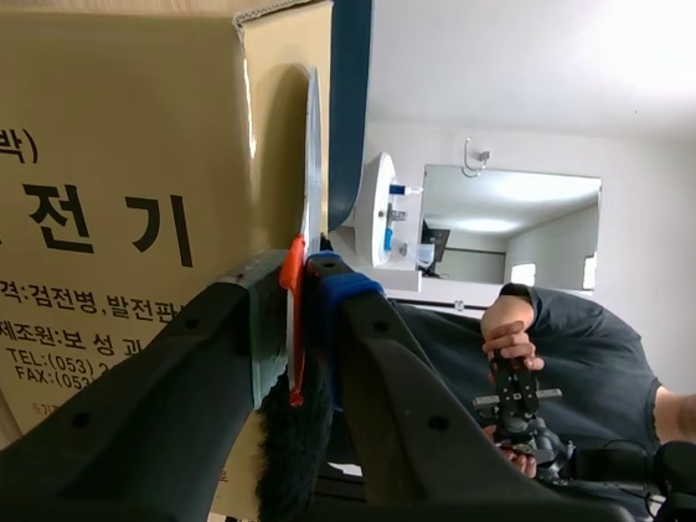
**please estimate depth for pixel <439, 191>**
2.95 meters

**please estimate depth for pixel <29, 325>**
0.15 meters

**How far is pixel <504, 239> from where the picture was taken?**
3.14 meters

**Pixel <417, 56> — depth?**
2.01 meters

